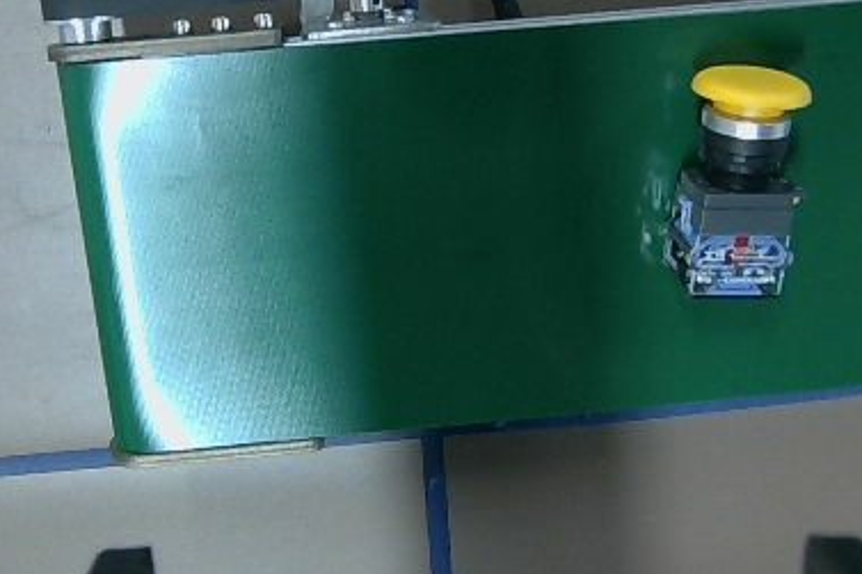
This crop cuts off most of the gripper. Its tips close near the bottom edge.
Depth reading at the yellow button near 739,90?

36.2 centimetres

Is the yellow button near 739,90 right of the gripper or left of it?

Right

vertical distance from gripper axis to the yellow button near 739,90 (end-effector frame)?

Up: 6.6 centimetres

